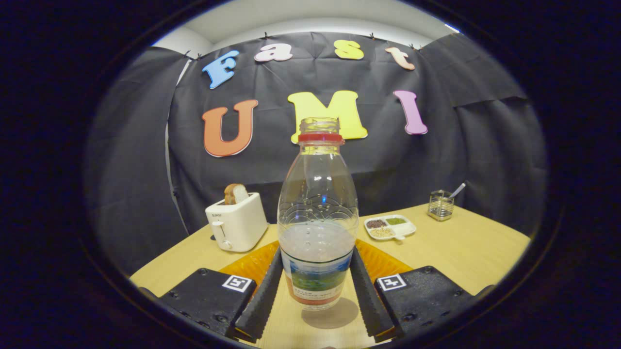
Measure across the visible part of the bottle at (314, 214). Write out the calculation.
True size ≈ 5.7 cm
Endpoints: (277, 214), (358, 214)
Apparent size = 358 - 277 = 81 px
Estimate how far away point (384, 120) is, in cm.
67.2
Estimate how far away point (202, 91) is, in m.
0.61
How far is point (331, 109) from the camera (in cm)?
66.3
